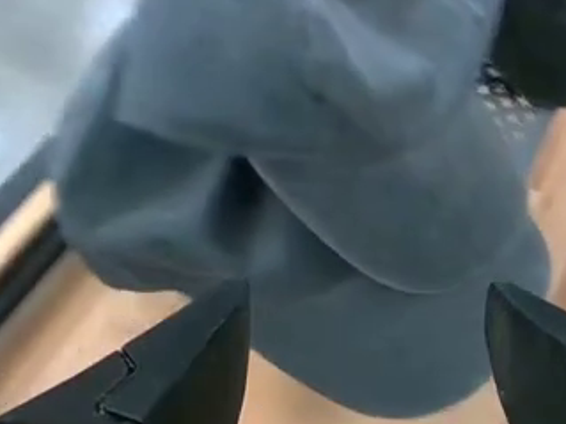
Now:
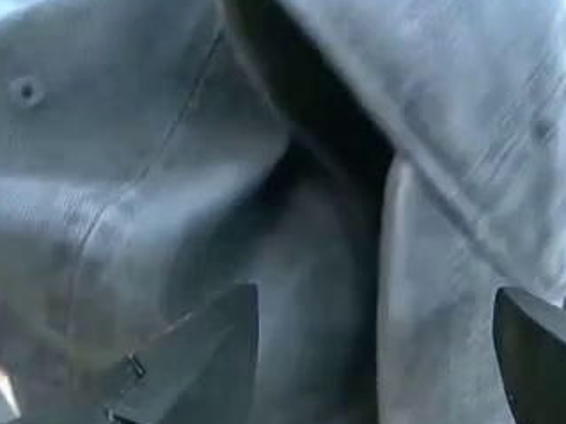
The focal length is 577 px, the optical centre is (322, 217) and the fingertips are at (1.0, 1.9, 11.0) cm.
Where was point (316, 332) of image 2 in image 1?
[299, 248]
